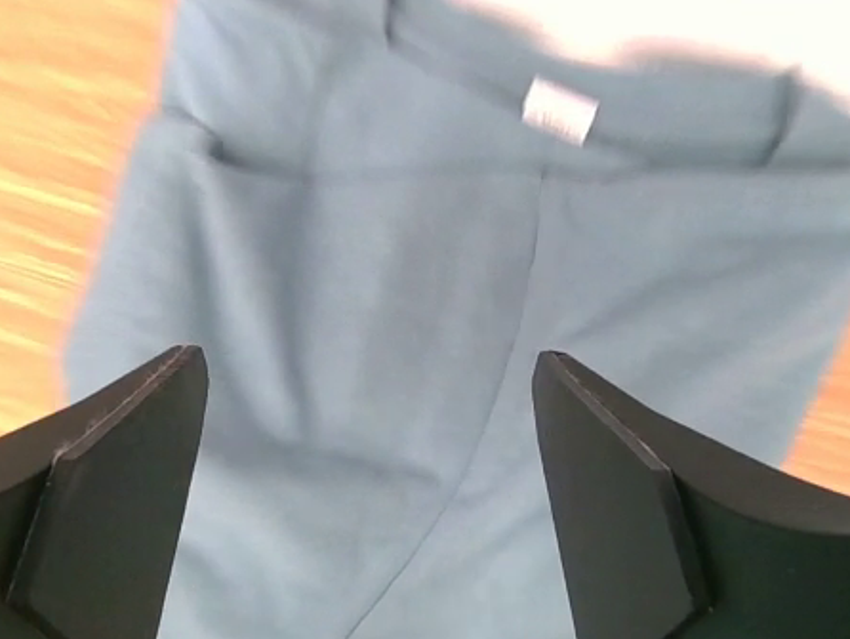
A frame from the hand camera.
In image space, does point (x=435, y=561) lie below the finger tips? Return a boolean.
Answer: True
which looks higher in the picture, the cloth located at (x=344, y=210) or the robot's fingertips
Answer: The cloth located at (x=344, y=210)
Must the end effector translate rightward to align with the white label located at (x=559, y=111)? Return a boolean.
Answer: True
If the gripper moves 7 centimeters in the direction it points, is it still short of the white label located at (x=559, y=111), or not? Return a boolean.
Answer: True
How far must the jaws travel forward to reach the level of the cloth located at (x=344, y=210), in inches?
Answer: 5.4 inches
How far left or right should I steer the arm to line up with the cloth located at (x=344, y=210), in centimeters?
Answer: 1.2 centimeters to the left
